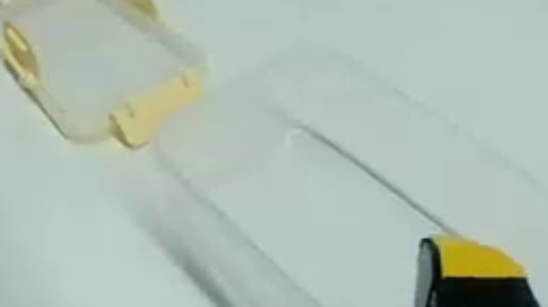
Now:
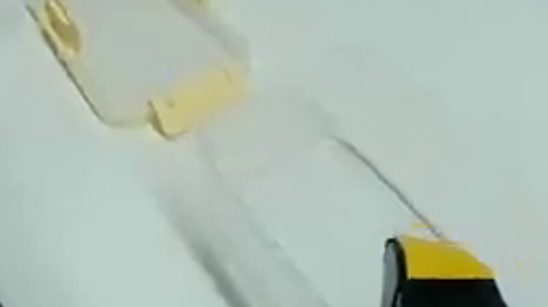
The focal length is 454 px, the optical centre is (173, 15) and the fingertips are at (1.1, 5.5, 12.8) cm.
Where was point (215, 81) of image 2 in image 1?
[173, 88]
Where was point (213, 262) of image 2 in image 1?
[195, 267]
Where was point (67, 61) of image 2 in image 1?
[30, 86]
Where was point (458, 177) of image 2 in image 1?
[434, 152]
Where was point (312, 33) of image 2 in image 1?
[268, 32]
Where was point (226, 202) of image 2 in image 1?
[197, 204]
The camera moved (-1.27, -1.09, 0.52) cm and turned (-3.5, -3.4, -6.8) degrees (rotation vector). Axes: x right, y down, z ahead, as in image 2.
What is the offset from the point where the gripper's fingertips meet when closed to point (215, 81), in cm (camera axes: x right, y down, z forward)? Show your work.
In image 1: (173, 88)
Lens distortion: small
With the camera's turn undone = (173, 88) rotated by (3.5, 3.4, 6.8) degrees = (193, 61)
Parallax in x = 193 - 215 = -22 px
Pixels from centre = 193 - 173 = 20 px
Depth = (focal length * move right - pixels from centre * move ahead) / parallax = (454 * (-1.27) - 20 * 0.52) / (-22) = (-576.58 - 10.4) / (-22) = -586.98 / (-22) = 26.7 cm
Right of the camera = (x - centre x) * depth / focal length = (215 - 173) * 26.7 / 454 = 2.5 cm
Down from the camera = (y - centre y) * depth / focal length = (81 - 15) * 26.7 / 454 = 3.9 cm
From the fingertips = (right, down, depth) - fingertips = (2.5, 3.9, 26.7) - (1.1, 5.5, 12.8) = (1.4, -1.6, 13.9) cm
If I closed now, would that point be between the fingertips? no
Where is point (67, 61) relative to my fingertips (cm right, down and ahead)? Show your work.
In image 1: (30, 86)
Lens distortion: too large to triangulate
Depth ~ 28.3 cm
Right of the camera = (x - centre x) * depth / focal length = (67 - 173) * 28.3 / 454 = -6.6 cm
Down from the camera = (y - centre y) * depth / focal length = (61 - 15) * 28.3 / 454 = 2.9 cm
From the fingertips = (right, down, depth) - fingertips = (-6.6, 2.9, 28.3) - (1.1, 5.5, 12.8) = (-7.7, -2.6, 15.5) cm
If I closed now, would that point be between the fingertips? no
